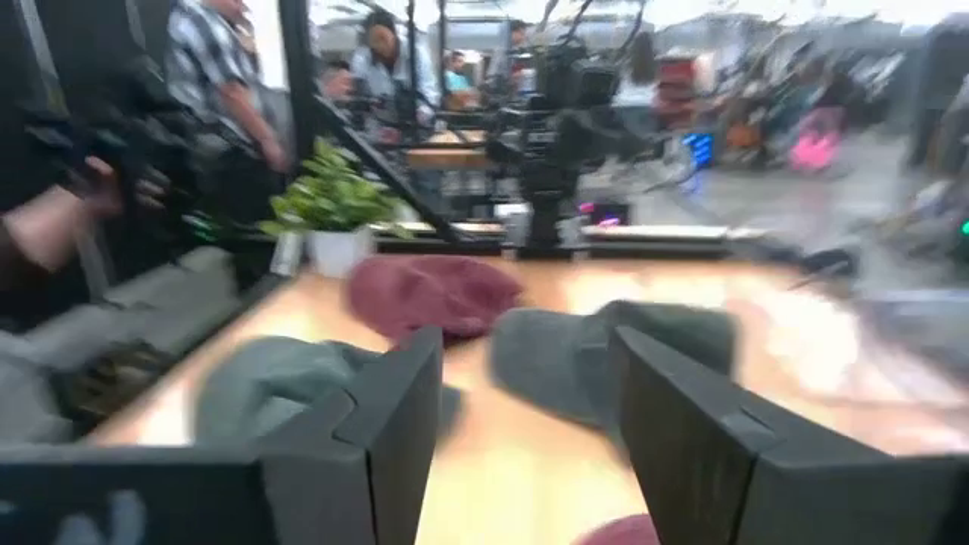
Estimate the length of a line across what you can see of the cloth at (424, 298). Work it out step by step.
Real size ~ 20.5 cm
Opposite edges: (347, 298), (517, 298)
Size in pixels = 517 - 347 = 170 px
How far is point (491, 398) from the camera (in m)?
0.420
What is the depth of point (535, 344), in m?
0.461
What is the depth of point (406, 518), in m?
0.075
